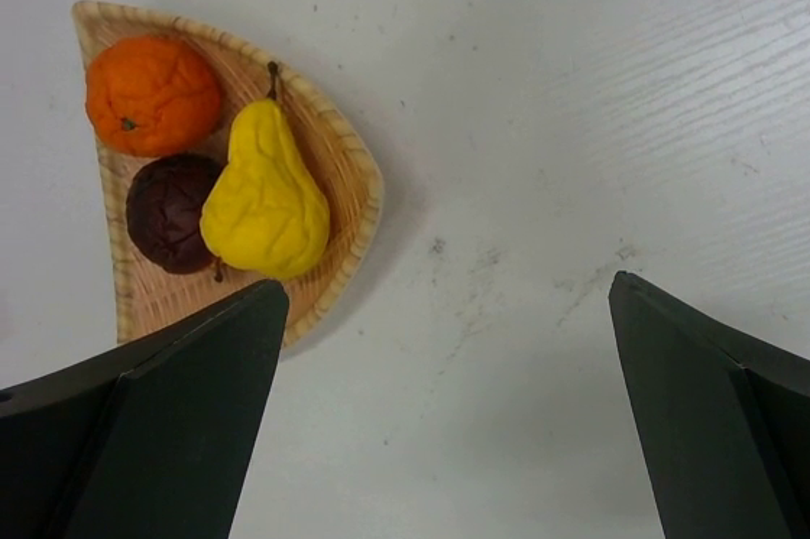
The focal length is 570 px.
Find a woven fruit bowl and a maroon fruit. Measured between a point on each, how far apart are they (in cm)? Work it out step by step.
Woven fruit bowl: pixel (155, 298), depth ≈ 36.5 cm
Maroon fruit: pixel (168, 190), depth ≈ 30.6 cm
Offset in the image plane ≈ 7.8 cm
Depth offset = 36.5 - 30.6 = 5.9 cm
Total distance = √(offset in the image plane² + depth offset²) = √(7.8² + 5.9²) = 9.8 cm
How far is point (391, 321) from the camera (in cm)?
31.6
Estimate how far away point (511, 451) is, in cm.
28.7
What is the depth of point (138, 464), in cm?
8.4
